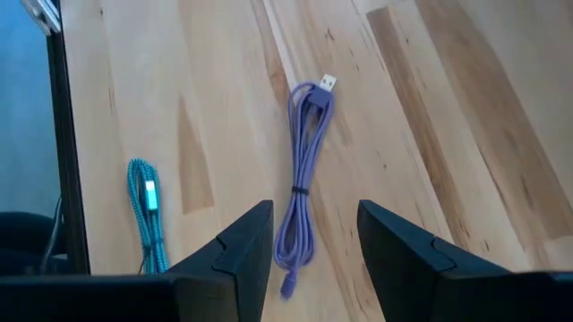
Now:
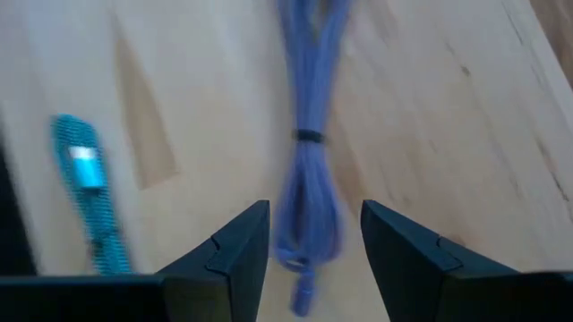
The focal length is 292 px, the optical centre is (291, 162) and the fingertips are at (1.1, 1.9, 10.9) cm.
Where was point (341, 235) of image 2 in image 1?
[314, 250]
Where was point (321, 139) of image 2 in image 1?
[307, 193]
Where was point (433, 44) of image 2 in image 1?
[370, 150]
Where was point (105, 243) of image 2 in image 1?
[153, 248]
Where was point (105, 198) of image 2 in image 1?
[157, 218]
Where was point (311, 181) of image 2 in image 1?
[300, 214]
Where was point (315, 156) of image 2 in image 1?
[303, 202]
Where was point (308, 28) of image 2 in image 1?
[304, 131]
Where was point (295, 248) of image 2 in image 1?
[286, 255]
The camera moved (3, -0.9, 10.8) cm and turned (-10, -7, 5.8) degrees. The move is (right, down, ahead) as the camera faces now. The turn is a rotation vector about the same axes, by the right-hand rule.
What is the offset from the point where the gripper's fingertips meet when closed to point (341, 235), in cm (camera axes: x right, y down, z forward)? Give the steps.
Same point in image 1: (314, 250)
Lens distortion: small
Corrected for the turn = (314, 250) rotated by (10, 7, -5.8) degrees = (355, 193)
Shift in y = 193 - 235 = -42 px
Pixels from centre = 193 - 162 = 31 px
Depth = (focal length * move down - pixels from centre * move ahead) / shift = (292 * (-0.9) - 31 * 10.8) / (-42) = (-262.8 - 334.8) / (-42) = -597.6 / (-42) = 14.2 cm
Right of the camera = (x - centre x) * depth / focal length = (341 - 291) * 14.2 / 292 = 2.4 cm
Down from the camera = (y - centre y) * depth / focal length = (235 - 162) * 14.2 / 292 = 3.5 cm
From the fingertips = (right, down, depth) - fingertips = (2.4, 3.5, 14.2) - (1.1, 1.9, 10.9) = (1.3, 1.6, 3.3) cm
Between the fingers? no
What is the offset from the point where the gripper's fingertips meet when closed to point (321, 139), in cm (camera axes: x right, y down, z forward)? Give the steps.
Same point in image 1: (307, 193)
Lens distortion: small
Corrected for the turn = (307, 193) rotated by (10, 7, -5.8) degrees = (344, 138)
Shift in x = 344 - 321 = 23 px
Pixels from centre = 344 - 291 = 53 px
Depth = (focal length * move right - pixels from centre * move ahead) / shift = (292 * 3 - 53 * 10.8) / 23 = (876 - 572.4) / 23 = 303.6 / 23 = 13.2 cm
Right of the camera = (x - centre x) * depth / focal length = (321 - 291) * 13.2 / 292 = 1.4 cm
Down from the camera = (y - centre y) * depth / focal length = (139 - 162) * 13.2 / 292 = -1.0 cm
From the fingertips = (right, down, depth) - fingertips = (1.4, -1.0, 13.2) - (1.1, 1.9, 10.9) = (0.3, -2.9, 2.3) cm
Between the fingers? no
